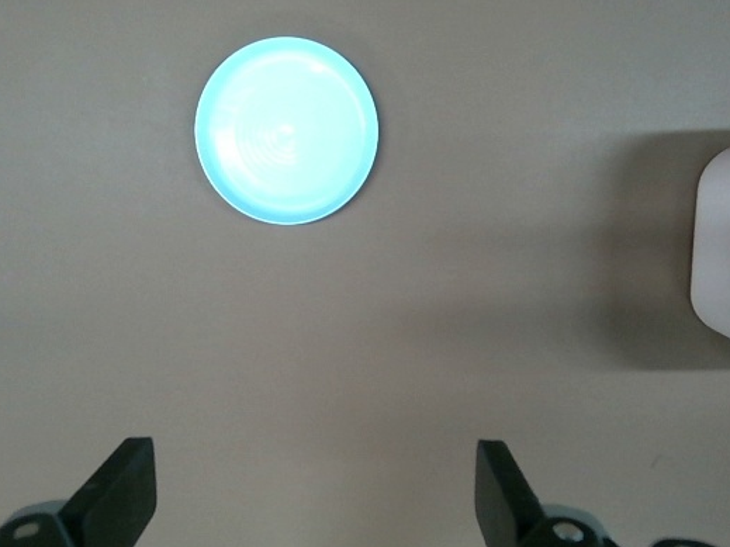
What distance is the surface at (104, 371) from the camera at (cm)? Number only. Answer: 60.2
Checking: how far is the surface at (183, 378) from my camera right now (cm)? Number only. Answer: 60.4
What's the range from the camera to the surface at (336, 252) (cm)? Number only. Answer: 58.4
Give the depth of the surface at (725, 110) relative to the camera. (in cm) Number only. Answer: 56.5
